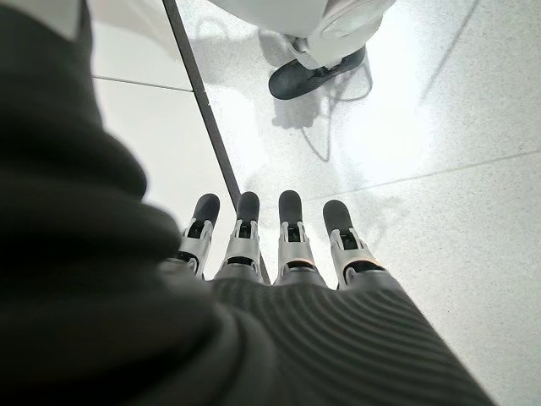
range to point x=527, y=148:
41.3 cm
point x=253, y=92 depth value:
55.9 cm
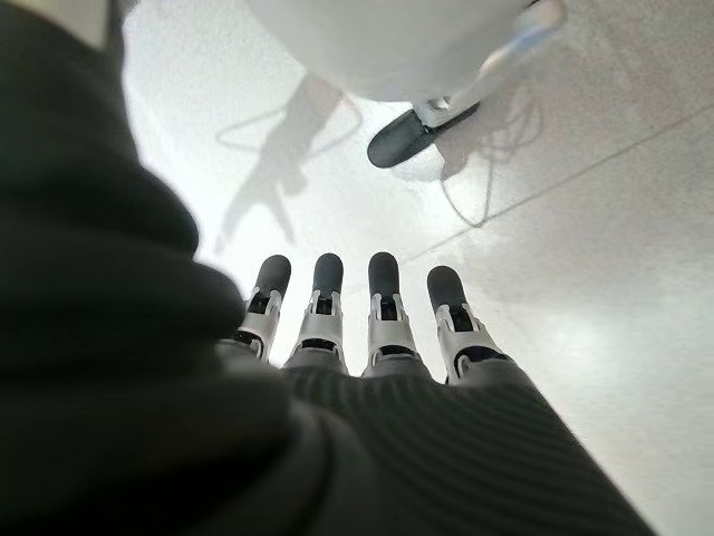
range to point x=666, y=410:
51.3 cm
point x=359, y=246 depth value:
62.6 cm
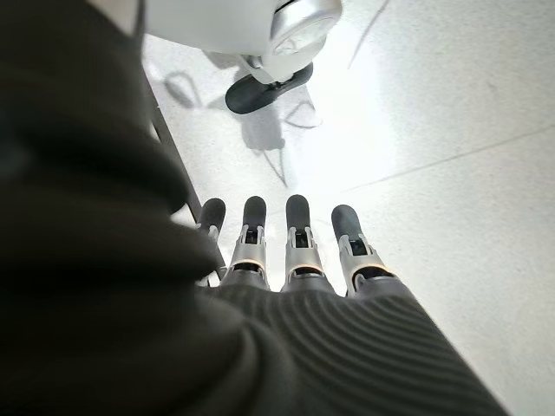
range to point x=355, y=131:
51.3 cm
point x=507, y=212 depth value:
48.5 cm
